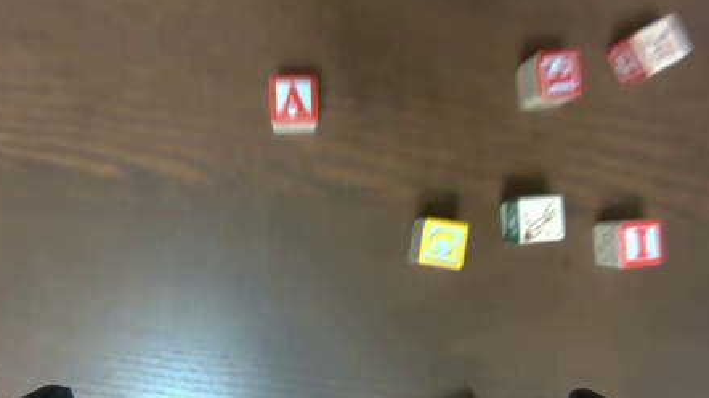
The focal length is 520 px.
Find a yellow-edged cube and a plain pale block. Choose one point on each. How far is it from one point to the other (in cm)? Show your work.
Yellow-edged cube: at (440, 235), depth ≈ 34.1 cm
Plain pale block: at (536, 212), depth ≈ 34.4 cm
Difference in the image plane ≈ 6.6 cm
Depth difference = 34.4 − 34.1 = 0.3 cm
Total distance = √(difference in the image plane² + depth difference²) = √(6.6² + 0.3²) = 6.6 cm
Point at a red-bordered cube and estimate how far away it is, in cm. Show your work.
Pixel: (294, 87)
Edges: (294, 74), (294, 132)
Apparent span = 132 − 74 = 58 px
Actual span ≈ 3.7 cm
Depth = focal length × actual span ÷ apparent span = 520 × 3.7 ÷ 58 = 33.2 cm
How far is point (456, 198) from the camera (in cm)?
37.3
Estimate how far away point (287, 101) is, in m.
0.335
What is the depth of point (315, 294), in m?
0.368
